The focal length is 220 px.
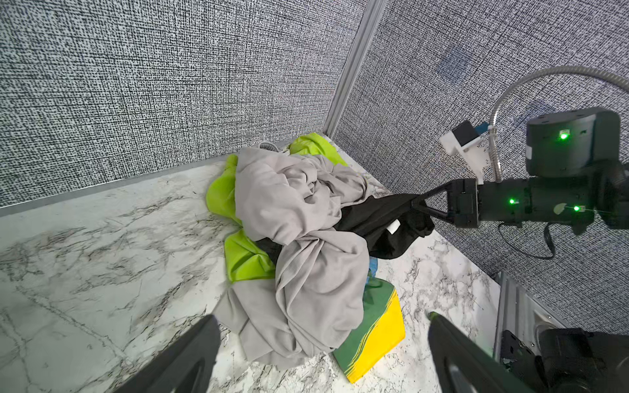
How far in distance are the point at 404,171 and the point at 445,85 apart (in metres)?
0.258

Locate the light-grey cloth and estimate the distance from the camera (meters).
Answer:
(306, 210), 0.331 meters

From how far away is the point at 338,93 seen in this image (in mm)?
786

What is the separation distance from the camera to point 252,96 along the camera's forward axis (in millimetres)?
553

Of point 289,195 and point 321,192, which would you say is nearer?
point 289,195

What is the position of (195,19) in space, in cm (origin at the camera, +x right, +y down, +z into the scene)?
(-22.1, -29.4, 37.9)

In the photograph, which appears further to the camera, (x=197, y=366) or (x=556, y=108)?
(x=556, y=108)

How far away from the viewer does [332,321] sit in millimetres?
323

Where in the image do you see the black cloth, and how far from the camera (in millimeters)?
[374,221], 384 millimeters

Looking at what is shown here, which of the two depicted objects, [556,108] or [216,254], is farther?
[556,108]

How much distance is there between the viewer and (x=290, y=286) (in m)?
0.319

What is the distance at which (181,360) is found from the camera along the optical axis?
0.079 meters

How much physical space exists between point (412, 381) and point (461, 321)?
19.8 centimetres

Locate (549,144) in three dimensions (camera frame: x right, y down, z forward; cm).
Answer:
(25.0, -5.9, 24.2)

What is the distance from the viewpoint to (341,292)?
0.328 m

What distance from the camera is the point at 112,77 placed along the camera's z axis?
1.149 ft

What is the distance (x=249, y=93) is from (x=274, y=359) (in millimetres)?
527

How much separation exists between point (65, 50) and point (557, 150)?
62.6 centimetres

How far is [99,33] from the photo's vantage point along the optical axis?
314 millimetres
